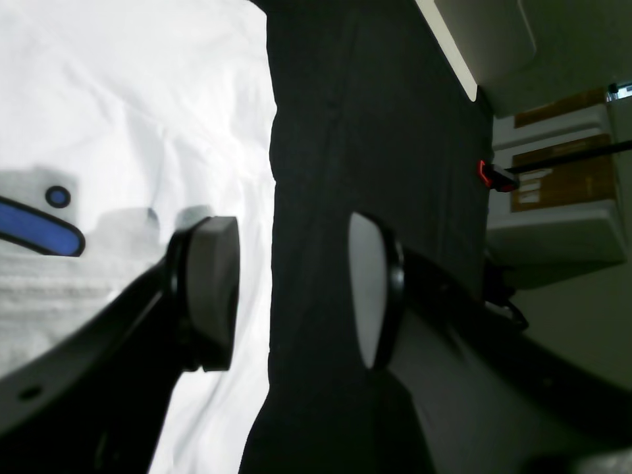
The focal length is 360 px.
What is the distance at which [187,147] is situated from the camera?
0.236 metres

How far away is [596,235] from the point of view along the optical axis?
175.0 cm

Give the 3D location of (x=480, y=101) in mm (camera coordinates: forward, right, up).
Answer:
(790, 347, 288)

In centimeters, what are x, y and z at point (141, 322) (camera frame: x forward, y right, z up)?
(6.8, -3.4, -1.7)

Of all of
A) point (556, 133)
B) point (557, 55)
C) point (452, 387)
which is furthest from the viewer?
point (556, 133)

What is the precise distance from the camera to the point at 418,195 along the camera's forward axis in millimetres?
509

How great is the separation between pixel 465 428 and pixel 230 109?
259 mm

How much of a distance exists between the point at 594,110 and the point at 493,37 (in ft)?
5.706

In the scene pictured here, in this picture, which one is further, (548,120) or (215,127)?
(548,120)

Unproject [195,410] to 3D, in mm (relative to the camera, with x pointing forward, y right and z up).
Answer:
(220, -76, -108)

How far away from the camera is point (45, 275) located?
6.60 inches

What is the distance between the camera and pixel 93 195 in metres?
0.188

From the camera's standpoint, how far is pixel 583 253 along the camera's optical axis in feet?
6.095

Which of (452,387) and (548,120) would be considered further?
(548,120)

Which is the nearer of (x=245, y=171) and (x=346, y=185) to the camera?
(x=245, y=171)

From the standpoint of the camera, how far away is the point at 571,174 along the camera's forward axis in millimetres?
1854

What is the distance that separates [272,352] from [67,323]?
0.147 meters

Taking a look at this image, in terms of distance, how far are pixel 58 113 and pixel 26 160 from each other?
0.031m

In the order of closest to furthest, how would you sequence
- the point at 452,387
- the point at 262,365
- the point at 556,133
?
the point at 452,387, the point at 262,365, the point at 556,133

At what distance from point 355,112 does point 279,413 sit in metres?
0.313

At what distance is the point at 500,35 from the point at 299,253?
0.623m

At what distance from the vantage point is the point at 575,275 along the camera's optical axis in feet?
6.188

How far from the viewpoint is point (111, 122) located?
0.656 ft
